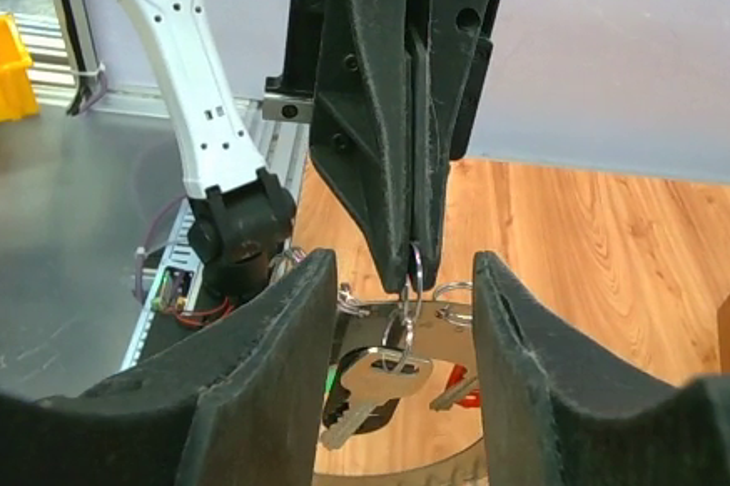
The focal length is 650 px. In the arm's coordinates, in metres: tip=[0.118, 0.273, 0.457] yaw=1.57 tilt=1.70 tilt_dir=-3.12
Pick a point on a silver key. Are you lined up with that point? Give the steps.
Silver key: at (371, 381)
Going straight down, the gripper lands at: (375, 379)
Gap right in the picture ≈ 0.000 m
Gap up in the picture ≈ 0.002 m
Picture right, in the arm's axes = (cos(yaw), sin(yaw)) = (cos(1.57), sin(1.57)) = (0.001, 1.000)
Picture up, in the arm's axes = (-sin(yaw), cos(yaw)) = (-1.000, 0.001)
Move = gap right × picture right + gap up × picture up = 0.000 × (0.001, 1.000) + 0.002 × (-1.000, 0.001) = (-0.002, 0.000) m
Goal = tip + move = (0.118, 0.273) + (-0.002, 0.000) = (0.116, 0.273) m
Distance to move = √((-0.002)² + 0.000²) = 0.002 m
Lined up (within 0.02 m)? 0.002 < 0.02, so yes
